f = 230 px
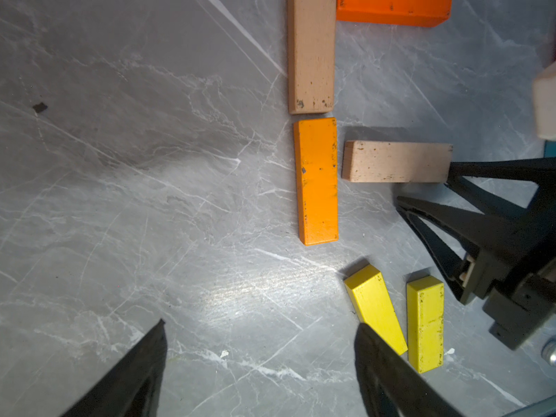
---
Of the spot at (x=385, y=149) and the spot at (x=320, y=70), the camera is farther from the spot at (x=385, y=149).
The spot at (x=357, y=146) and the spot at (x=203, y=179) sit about 0.11 m from each other.
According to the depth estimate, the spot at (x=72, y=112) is 0.14 m from the camera.
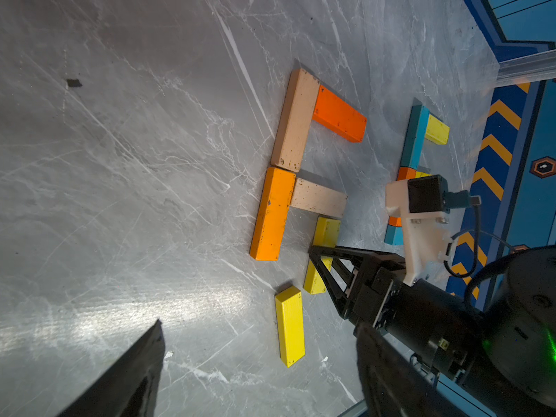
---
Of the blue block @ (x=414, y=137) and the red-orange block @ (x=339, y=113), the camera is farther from the blue block.
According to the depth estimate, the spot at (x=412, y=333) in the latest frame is 0.20 m from the camera.
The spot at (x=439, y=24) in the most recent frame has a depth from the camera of 0.39 m.
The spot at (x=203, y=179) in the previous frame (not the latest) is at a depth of 0.17 m.
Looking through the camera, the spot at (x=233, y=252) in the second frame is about 0.23 m away.
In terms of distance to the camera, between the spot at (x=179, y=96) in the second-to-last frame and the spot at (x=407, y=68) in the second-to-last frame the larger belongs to the spot at (x=407, y=68) in the second-to-last frame.
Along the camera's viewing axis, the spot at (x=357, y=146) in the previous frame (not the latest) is 0.18 m out.
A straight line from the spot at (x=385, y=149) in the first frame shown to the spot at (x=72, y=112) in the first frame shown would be 0.21 m long.
